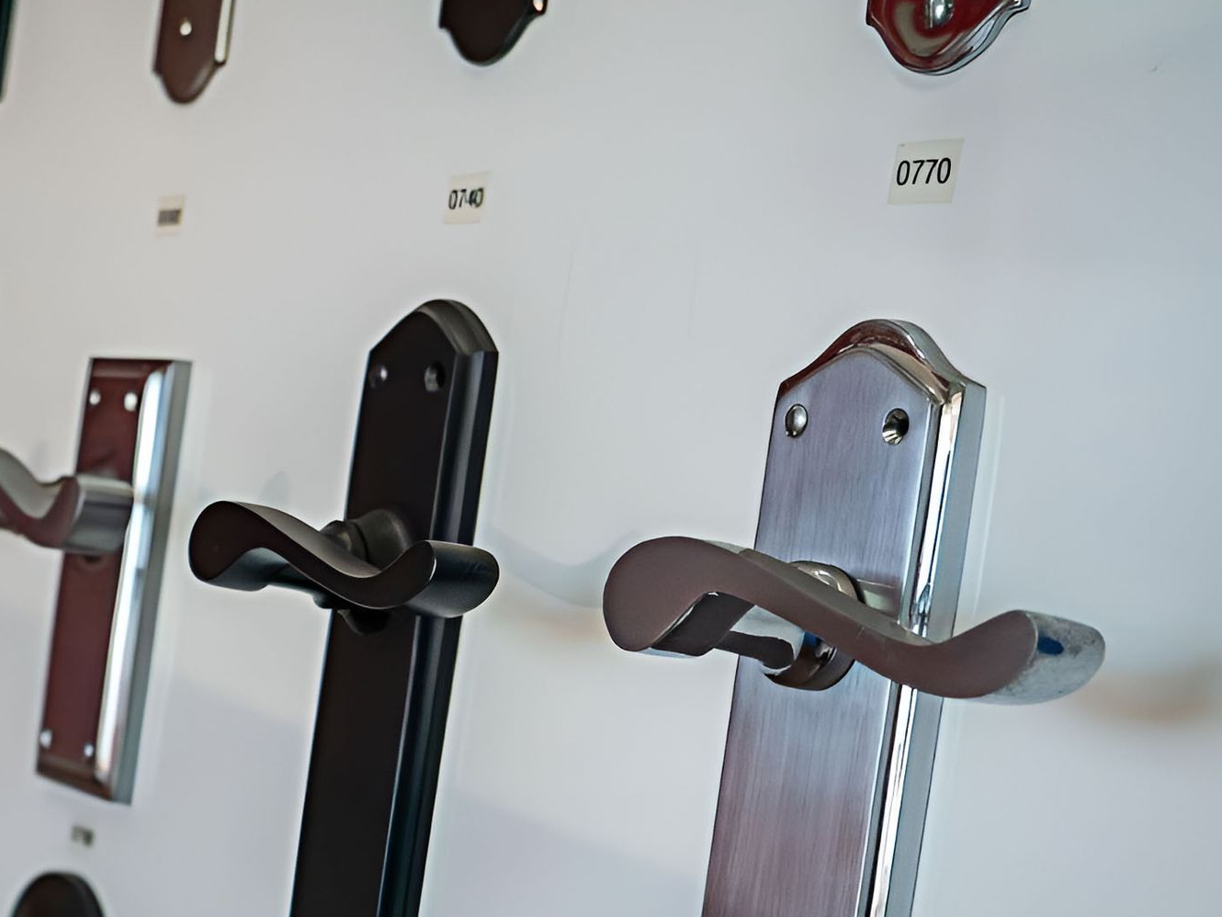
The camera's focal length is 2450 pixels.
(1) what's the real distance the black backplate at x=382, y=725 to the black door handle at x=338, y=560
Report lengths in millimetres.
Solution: 55
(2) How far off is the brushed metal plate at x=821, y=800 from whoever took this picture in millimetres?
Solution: 509
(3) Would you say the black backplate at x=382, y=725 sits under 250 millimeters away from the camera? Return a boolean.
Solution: false
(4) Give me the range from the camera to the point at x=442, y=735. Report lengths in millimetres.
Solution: 603
